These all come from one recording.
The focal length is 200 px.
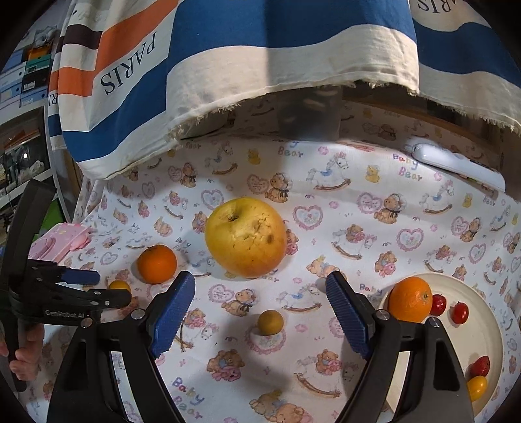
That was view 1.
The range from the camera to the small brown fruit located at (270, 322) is 156 mm.
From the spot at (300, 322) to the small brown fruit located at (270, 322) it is 35 mm.
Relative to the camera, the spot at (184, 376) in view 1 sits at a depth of 118 mm.
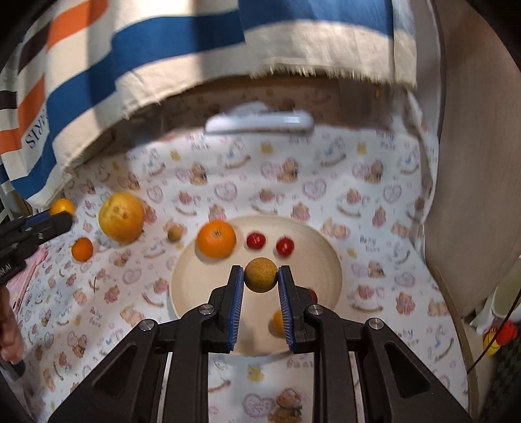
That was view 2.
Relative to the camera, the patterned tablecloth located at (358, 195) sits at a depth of 274 mm.
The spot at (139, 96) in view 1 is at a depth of 178 mm.
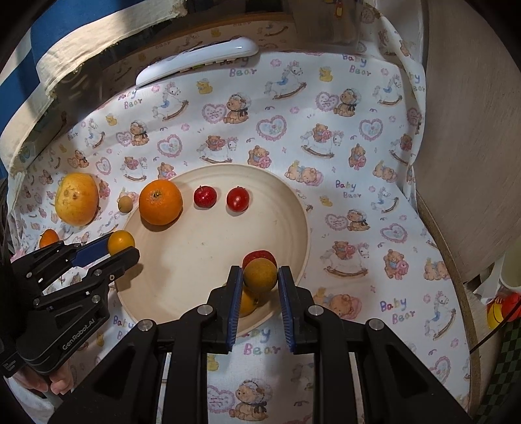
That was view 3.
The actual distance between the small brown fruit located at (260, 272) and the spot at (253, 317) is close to 43 mm.
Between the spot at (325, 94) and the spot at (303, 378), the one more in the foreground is the spot at (303, 378).
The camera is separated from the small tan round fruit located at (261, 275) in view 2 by 111 mm.
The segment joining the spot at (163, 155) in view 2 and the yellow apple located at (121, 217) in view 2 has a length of 119 mm.
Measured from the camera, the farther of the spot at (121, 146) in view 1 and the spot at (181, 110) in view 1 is the spot at (121, 146) in view 1.
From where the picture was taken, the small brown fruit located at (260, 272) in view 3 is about 113 mm away.
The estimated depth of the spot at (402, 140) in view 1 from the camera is 218 mm.
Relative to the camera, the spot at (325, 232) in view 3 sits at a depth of 207 mm.
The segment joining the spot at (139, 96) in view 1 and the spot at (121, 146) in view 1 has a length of 77 mm.
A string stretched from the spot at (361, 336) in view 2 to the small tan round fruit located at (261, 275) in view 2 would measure 65 mm.
